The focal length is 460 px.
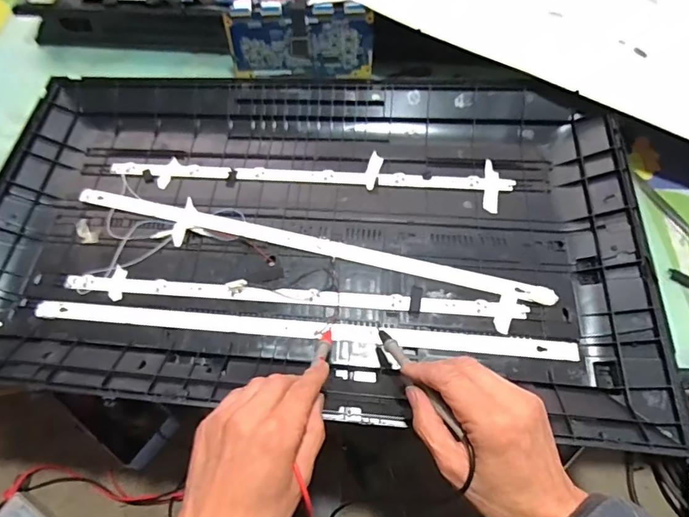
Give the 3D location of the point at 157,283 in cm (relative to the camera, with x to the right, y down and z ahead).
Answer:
(-20.8, 2.8, 49.6)

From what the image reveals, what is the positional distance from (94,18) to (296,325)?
564 mm

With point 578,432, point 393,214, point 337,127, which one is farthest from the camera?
point 337,127

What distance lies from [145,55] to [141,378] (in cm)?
53.0

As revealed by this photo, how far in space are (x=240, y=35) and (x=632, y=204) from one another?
51.5cm

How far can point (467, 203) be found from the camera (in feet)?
1.773

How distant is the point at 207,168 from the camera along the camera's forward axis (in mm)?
569

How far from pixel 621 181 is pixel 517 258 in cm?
13.7

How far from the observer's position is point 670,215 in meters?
0.574

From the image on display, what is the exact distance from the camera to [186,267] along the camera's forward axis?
1.663 ft

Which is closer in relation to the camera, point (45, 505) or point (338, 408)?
point (338, 408)

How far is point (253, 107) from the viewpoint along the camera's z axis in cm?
59.7

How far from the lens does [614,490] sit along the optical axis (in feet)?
2.259

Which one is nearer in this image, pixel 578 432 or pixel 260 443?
pixel 260 443

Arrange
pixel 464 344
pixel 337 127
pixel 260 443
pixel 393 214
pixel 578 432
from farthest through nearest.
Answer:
pixel 337 127 > pixel 393 214 > pixel 464 344 > pixel 578 432 > pixel 260 443

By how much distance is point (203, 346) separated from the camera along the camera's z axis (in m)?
0.464

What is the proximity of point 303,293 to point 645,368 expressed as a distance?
12.68 inches

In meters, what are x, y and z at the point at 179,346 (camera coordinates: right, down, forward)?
(-0.171, 0.090, 0.463)

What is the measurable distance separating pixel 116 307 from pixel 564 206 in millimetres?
505

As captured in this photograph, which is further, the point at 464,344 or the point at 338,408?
the point at 464,344

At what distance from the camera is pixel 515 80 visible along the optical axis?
570 millimetres

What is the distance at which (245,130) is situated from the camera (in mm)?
596

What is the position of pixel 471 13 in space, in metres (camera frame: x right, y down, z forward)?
(0.168, -0.329, 0.633)
